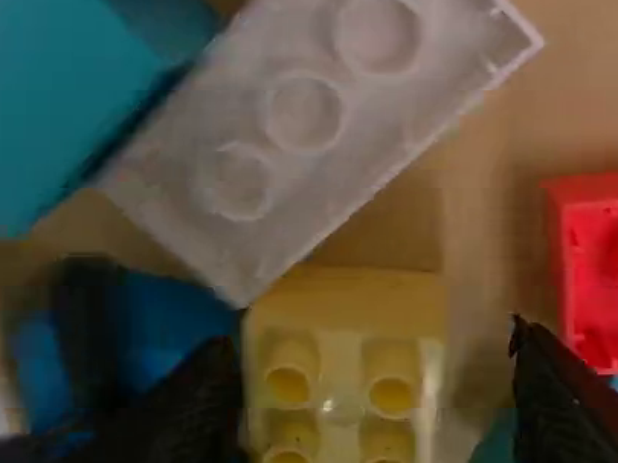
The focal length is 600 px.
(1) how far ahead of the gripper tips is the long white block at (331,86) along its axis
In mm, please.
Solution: 11 millimeters
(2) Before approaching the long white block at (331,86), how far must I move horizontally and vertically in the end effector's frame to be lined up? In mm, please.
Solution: left: 7 millimeters / up: 42 millimeters
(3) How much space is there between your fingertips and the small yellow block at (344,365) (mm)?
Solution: 9 millimeters
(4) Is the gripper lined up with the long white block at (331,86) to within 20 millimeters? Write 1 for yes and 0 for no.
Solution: 0
